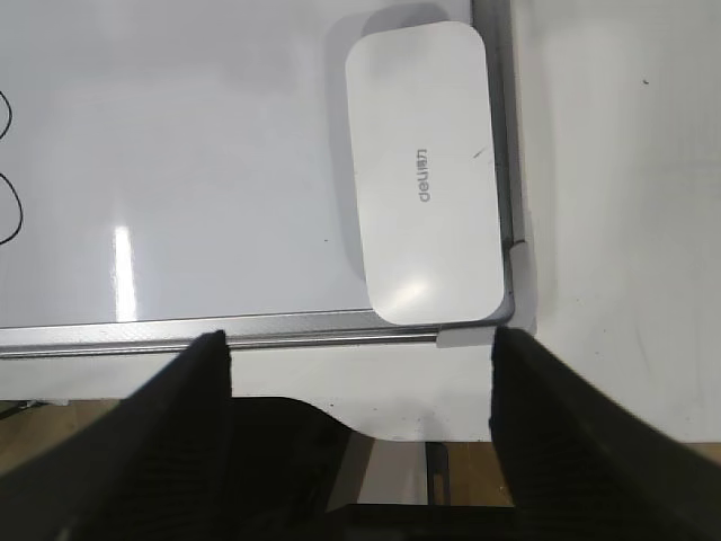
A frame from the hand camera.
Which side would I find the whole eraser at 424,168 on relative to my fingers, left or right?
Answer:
right
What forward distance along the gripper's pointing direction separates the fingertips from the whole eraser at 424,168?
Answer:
5.5 in
